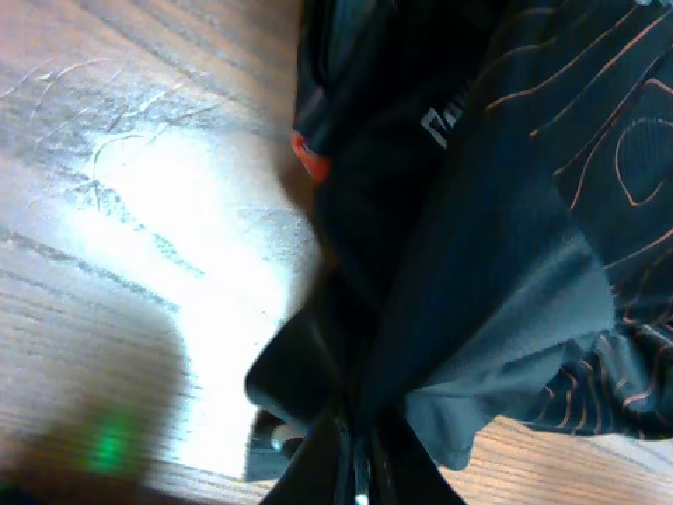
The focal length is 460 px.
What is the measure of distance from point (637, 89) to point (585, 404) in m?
0.160

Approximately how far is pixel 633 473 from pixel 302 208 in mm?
281

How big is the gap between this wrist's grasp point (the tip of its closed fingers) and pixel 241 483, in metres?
0.164

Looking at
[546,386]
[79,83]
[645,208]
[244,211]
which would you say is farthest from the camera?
[546,386]

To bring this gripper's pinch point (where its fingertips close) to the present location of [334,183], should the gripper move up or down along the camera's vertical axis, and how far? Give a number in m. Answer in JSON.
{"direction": "up", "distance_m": 0.059}

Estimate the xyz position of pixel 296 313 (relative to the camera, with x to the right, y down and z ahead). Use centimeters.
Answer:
(-1.6, 2.6, 19.3)

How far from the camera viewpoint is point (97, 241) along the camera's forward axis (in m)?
0.168

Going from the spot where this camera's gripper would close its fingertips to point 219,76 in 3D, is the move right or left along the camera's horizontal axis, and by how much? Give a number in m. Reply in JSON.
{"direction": "left", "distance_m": 0.043}

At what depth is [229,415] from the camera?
0.210 metres

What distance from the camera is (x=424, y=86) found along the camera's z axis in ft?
0.517

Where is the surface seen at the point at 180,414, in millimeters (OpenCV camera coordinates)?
(-69, 72, 205)

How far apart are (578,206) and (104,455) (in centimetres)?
23.5

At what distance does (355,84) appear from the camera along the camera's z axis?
154 mm

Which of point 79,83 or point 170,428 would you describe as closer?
point 79,83

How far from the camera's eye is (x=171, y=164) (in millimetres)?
161

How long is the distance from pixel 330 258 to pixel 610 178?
4.89 inches

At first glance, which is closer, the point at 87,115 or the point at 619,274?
the point at 87,115

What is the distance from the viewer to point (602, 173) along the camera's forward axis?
18.6 centimetres

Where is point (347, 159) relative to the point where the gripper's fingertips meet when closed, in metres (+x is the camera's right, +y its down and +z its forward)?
(0.000, -0.068, 0.069)

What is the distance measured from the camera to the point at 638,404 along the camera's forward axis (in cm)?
24.3

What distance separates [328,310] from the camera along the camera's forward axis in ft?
0.602

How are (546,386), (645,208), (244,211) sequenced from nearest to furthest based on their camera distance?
(244,211), (645,208), (546,386)

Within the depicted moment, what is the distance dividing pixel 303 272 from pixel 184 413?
85 mm

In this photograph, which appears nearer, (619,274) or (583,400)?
(619,274)

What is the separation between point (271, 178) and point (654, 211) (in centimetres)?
17.2

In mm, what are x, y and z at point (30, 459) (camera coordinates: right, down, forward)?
(-132, 90, 202)

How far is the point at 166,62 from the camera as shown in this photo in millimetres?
148
